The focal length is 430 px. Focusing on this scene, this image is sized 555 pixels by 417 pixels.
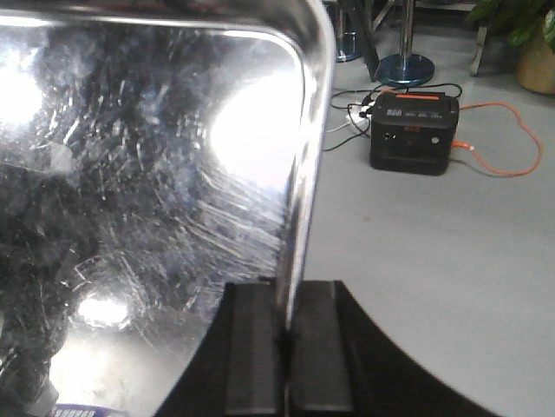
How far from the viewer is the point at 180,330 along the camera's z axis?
166mm

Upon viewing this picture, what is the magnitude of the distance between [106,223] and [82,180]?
0.063 feet

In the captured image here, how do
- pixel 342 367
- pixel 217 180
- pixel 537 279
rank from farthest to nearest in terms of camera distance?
pixel 537 279
pixel 217 180
pixel 342 367

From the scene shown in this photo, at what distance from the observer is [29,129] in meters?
0.171

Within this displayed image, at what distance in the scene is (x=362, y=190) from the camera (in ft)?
5.780

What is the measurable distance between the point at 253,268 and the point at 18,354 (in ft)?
0.364

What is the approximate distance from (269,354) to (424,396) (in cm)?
3.5

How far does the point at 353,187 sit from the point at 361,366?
1739 millimetres

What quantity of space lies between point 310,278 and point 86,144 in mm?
1485

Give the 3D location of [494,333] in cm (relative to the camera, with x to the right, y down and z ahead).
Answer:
(58.9, 37.4, 116.7)

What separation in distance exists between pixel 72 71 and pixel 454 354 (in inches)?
45.14

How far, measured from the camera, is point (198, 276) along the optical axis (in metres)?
0.156

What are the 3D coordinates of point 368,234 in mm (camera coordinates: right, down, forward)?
(338, 145, 1581)

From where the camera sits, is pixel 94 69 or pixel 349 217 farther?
pixel 349 217

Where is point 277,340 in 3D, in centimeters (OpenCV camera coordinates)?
(0.0, 3.4, 10.2)

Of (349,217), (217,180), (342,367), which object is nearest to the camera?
(342,367)

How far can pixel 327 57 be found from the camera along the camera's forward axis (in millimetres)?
160

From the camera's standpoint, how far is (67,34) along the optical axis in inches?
7.28

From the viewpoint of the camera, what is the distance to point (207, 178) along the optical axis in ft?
0.513

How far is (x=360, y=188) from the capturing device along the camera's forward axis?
5.815 feet

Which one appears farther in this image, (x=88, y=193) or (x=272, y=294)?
(x=88, y=193)

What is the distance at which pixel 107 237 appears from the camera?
16.5 cm

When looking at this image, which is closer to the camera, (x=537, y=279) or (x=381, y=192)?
(x=537, y=279)
